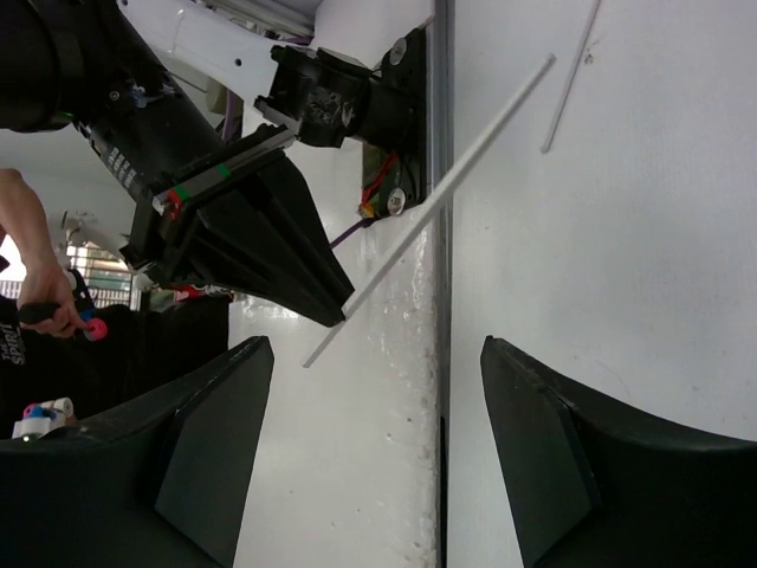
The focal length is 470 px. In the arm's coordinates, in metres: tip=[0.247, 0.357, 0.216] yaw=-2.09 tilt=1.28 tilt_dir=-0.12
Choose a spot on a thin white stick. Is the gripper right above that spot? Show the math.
Thin white stick: at (582, 47)
Where the gripper would land: (665, 363)
Error right in the picture ≈ -0.023 m
Error up in the picture ≈ 0.228 m
Picture right, in the arm's axes = (cos(yaw), sin(yaw)) = (cos(-2.09), sin(-2.09)) = (-0.496, -0.868)
Picture up, in the arm's axes = (-sin(yaw), cos(yaw)) = (0.868, -0.496)
Move = error right × picture right + error up × picture up = -0.023 × (-0.496, -0.868) + 0.228 × (0.868, -0.496) = (0.209, -0.093) m
Goal = tip + move = (0.247, 0.357) + (0.209, -0.093) = (0.456, 0.264) m
Length of the move = √(0.209² + (-0.093)²) = 0.229 m
Lined up (within 0.02 m)? 0.229 ≥ 0.02, so no
